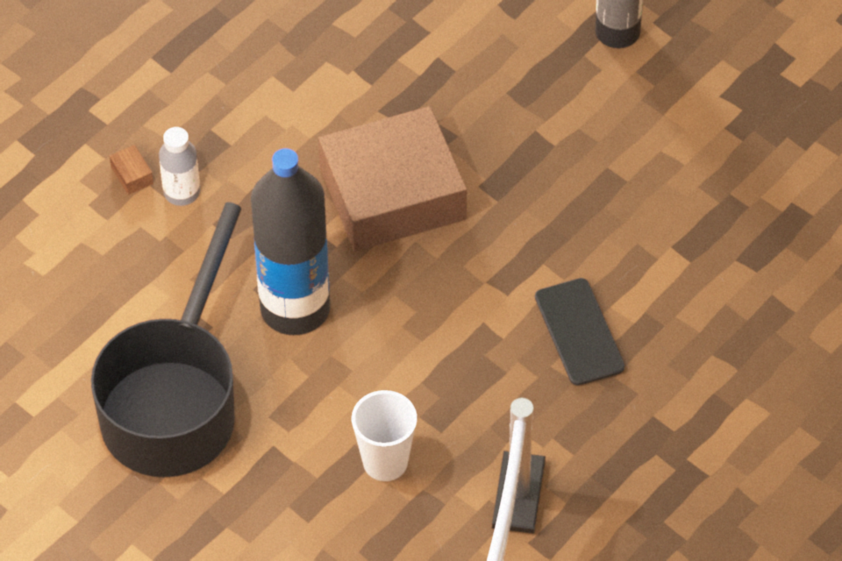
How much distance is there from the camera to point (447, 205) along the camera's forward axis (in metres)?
4.148

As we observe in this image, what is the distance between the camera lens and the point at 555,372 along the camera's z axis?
405.8 cm

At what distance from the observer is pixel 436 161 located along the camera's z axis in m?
4.158

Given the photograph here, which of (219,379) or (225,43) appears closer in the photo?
(219,379)

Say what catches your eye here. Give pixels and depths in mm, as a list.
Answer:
- cup (384,433): 3982 mm

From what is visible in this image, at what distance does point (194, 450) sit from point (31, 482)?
0.674ft

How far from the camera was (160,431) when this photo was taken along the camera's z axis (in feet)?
13.153

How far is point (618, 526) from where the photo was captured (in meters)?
3.936

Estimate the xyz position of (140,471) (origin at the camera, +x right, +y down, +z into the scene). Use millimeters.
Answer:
(-338, 230, 3975)

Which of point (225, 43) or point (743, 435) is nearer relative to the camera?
point (743, 435)

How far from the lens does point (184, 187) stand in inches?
164.22

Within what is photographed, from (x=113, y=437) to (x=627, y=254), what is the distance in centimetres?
69.9

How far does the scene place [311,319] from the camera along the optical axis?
4.073 metres

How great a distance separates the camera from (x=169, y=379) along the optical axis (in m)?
4.052

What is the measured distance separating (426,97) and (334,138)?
17.6cm

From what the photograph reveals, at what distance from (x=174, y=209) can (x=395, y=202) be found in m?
0.292

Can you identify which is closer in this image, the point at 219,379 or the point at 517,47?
the point at 219,379

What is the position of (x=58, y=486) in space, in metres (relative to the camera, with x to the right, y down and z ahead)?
(-0.437, 0.248, 3.972)
